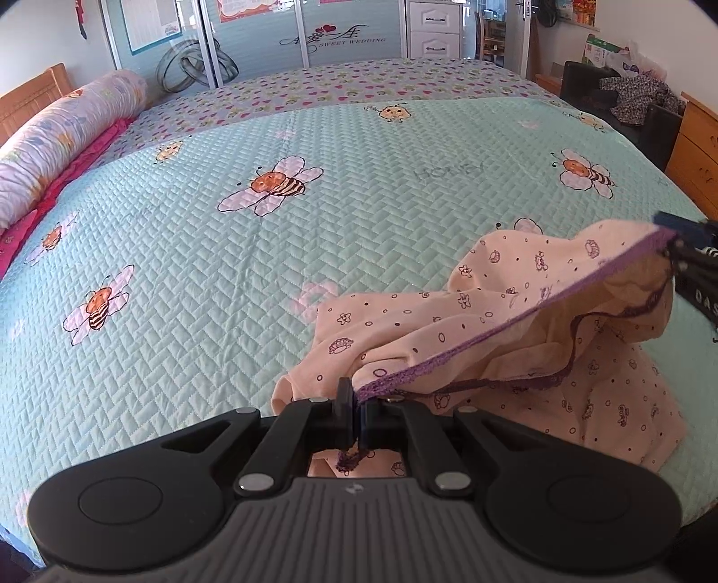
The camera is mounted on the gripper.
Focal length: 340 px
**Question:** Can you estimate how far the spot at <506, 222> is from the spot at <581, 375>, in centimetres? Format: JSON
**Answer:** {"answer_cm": 22.3}

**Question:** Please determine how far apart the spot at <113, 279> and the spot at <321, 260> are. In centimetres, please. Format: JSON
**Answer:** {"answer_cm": 32.3}

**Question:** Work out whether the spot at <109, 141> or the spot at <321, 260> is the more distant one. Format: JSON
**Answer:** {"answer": "spot at <109, 141>"}

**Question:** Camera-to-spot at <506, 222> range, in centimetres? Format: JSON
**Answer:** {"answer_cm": 38.5}

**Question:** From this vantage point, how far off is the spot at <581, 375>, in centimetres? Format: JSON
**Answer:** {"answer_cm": 23.5}

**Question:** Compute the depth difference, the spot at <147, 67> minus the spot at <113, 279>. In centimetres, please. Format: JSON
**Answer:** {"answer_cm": 115.6}

